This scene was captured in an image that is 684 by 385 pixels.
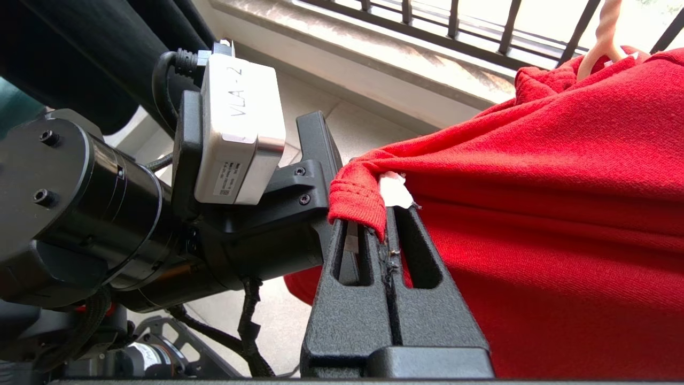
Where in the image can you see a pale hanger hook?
(601,43)

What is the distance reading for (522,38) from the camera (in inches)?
32.24

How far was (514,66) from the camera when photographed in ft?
2.718

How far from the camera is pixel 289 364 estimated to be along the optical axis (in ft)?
3.126
